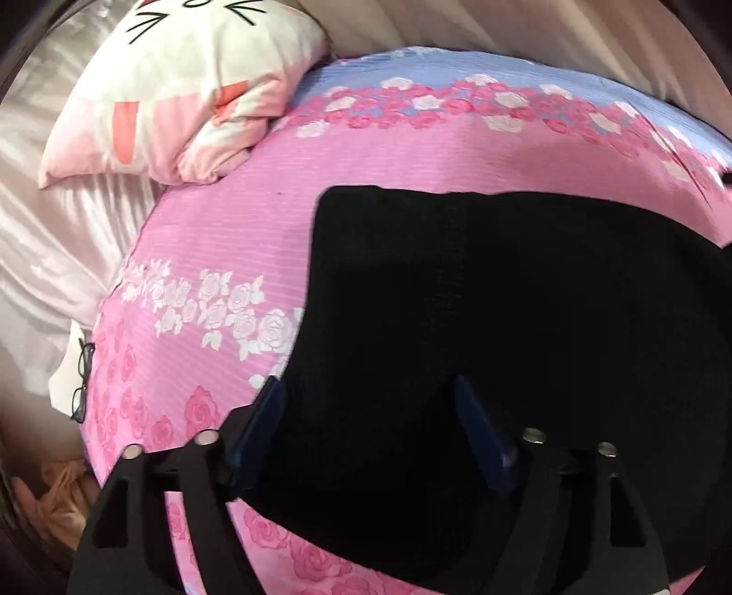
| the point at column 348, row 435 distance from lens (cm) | 12 |
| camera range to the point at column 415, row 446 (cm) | 11 |
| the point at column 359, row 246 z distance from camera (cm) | 15 |
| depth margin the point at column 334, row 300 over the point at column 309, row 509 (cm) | 4 |
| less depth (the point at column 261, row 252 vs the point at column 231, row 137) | point at column 261, row 252 |
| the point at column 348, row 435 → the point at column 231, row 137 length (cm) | 35 |
